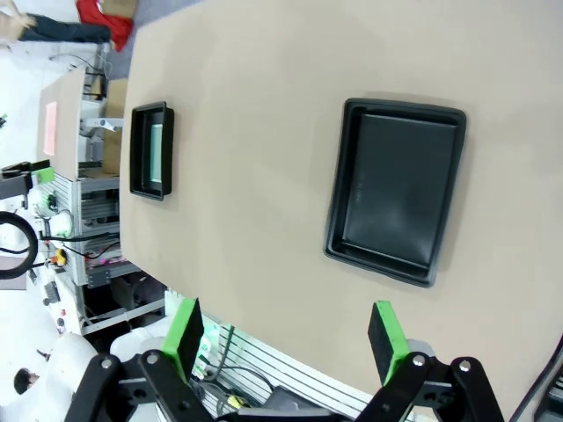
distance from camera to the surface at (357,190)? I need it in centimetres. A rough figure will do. 38
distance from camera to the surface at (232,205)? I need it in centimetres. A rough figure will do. 50
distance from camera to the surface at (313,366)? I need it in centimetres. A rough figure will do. 45
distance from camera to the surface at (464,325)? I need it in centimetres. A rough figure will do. 32
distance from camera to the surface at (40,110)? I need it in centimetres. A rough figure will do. 182
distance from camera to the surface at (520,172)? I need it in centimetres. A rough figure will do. 26
